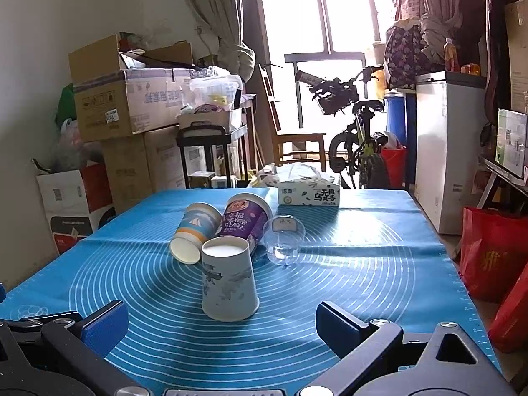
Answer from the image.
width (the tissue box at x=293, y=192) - 5 cm.
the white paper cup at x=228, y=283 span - 10 cm.
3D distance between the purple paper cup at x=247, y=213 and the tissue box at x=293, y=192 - 22 cm.
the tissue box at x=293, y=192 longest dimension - 13 cm.
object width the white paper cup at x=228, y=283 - 5 cm.
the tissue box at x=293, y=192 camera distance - 63 cm.
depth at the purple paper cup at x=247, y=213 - 45 cm.
